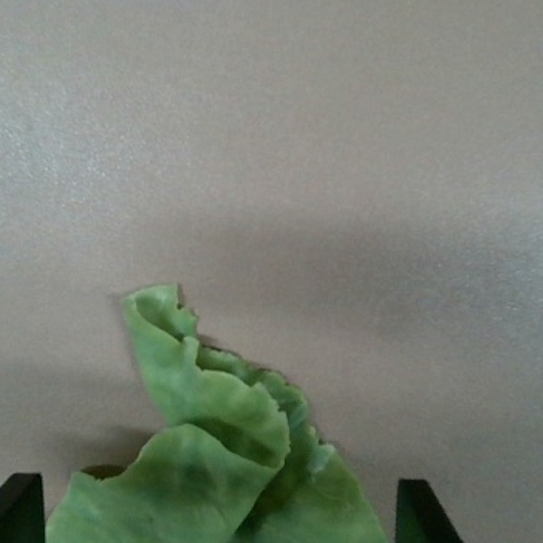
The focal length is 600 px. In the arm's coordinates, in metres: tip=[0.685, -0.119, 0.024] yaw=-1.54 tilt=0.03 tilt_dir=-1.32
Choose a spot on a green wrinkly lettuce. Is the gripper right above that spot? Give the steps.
Green wrinkly lettuce: pixel (239, 536)
Where the gripper would land: (221, 493)
Offset right in the picture ~ 0.004 m
Offset up in the picture ~ -0.019 m
Picture right, in the arm's axes = (cos(yaw), sin(yaw)) = (cos(-1.54), sin(-1.54)) = (0.031, -1.000)
Picture up, in the arm's axes = (-sin(yaw), cos(yaw)) = (1.000, 0.031)
Move = offset right * picture right + offset up * picture up = 0.004 * (0.031, -1.000) + (-0.019) * (1.000, 0.031) = (-0.019, -0.005) m
New position = tip + move = (0.685, -0.119) + (-0.019, -0.005) = (0.666, -0.124) m
Distance to move = sqrt((-0.019)**2 + (-0.005)**2) = 0.01965 m
Lined up (within 0.02 m)? 0.01965 < 0.02, so yes
